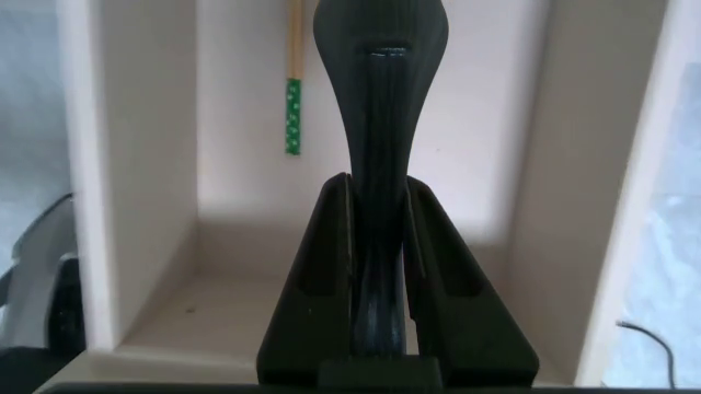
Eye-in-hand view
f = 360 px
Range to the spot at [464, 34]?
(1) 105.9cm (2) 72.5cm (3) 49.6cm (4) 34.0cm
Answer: (4) 34.0cm
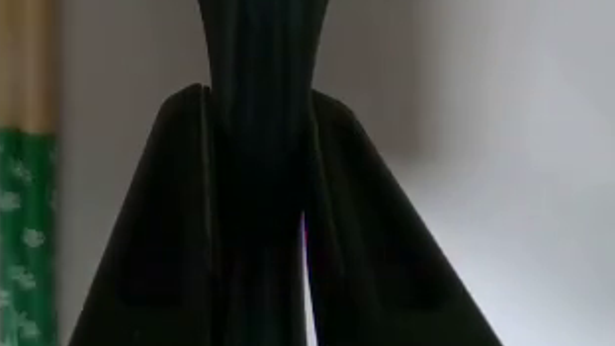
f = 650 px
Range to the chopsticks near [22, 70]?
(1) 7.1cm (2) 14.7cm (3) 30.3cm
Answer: (2) 14.7cm
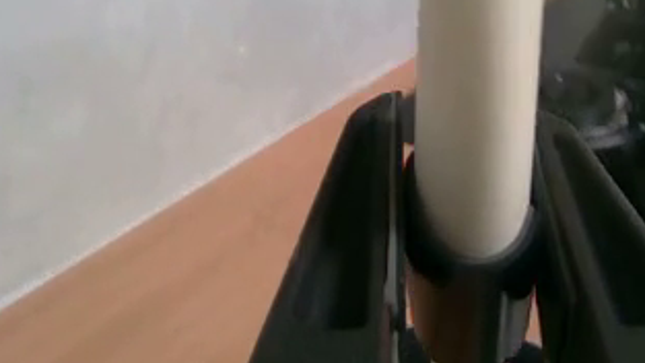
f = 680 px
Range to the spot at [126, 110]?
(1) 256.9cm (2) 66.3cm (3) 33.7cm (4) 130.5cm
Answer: (2) 66.3cm
